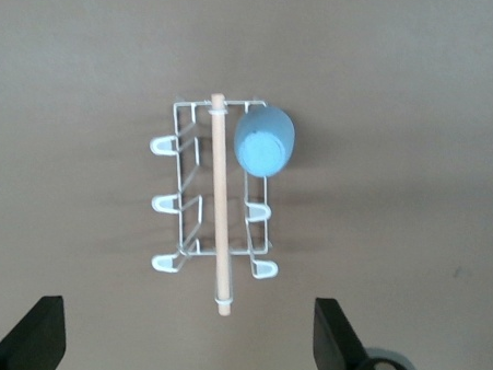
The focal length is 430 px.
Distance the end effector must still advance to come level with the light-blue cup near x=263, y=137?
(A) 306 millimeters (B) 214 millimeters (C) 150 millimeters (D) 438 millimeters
A
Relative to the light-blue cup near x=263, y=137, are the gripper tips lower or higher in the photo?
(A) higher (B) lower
B
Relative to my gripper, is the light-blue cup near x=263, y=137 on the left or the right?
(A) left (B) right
B
